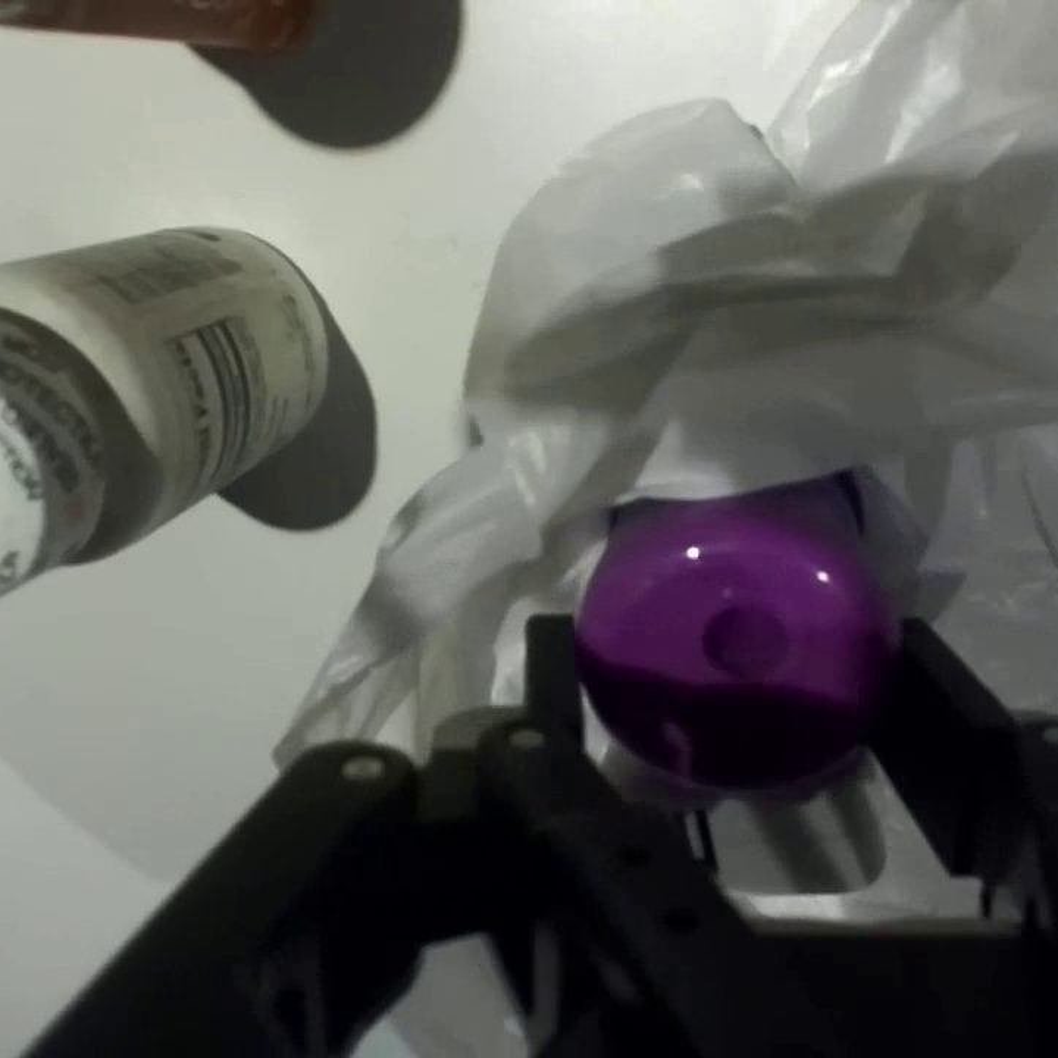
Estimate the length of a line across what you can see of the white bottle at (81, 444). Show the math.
Real size ≈ 4.4 cm
Edge pixels: (10, 262), (122, 548)
Size in the image = √((122 - 10)² + (548 - 262)²) = 307 px
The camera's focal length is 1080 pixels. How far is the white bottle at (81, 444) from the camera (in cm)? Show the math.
Depth = focal length × real size / size in the image = 1080 × 4.4 / 307 = 15.5 cm
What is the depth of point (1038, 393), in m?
0.128
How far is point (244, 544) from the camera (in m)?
0.236
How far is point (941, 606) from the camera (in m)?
0.196
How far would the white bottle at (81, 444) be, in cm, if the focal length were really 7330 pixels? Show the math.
Depth = focal length × real size / size in the image = 7330 × 4.4 / 307 = 105.1 cm
